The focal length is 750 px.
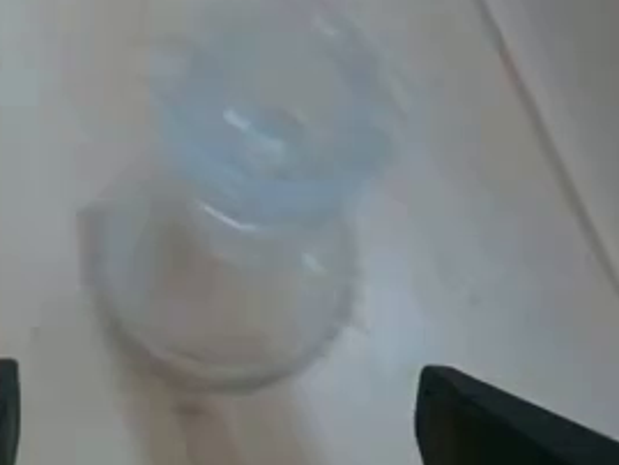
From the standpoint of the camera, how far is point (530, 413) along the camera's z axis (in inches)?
3.69

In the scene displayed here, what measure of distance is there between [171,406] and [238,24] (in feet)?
0.368

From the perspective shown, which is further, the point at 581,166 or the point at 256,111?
the point at 581,166

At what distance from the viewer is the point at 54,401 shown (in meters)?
0.174

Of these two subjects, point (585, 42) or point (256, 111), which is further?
point (585, 42)

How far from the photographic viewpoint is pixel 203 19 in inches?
8.62

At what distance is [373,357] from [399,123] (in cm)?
6.7

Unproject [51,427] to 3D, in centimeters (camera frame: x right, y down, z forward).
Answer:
(-6.3, 4.8, 17.3)

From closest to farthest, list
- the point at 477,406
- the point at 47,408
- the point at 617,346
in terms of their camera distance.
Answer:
the point at 477,406, the point at 47,408, the point at 617,346

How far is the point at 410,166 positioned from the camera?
215 millimetres

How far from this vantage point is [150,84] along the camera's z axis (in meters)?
0.208

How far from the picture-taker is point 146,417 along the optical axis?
0.178m

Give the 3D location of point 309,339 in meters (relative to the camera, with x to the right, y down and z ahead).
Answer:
(-0.001, 0.027, 0.192)

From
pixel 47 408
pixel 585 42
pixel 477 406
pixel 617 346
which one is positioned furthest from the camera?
pixel 585 42

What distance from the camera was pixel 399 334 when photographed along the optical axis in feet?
0.651

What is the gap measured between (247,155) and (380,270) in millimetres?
88

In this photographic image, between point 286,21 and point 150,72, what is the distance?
0.043 meters

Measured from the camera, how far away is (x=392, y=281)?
0.666 ft

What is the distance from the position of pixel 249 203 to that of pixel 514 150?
0.124m

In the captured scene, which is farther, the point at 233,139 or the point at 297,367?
the point at 297,367

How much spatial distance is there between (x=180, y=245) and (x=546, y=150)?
0.348ft

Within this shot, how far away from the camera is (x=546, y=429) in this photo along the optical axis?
0.088 meters

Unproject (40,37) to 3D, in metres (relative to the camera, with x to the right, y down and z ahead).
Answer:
(-0.078, -0.057, 0.206)
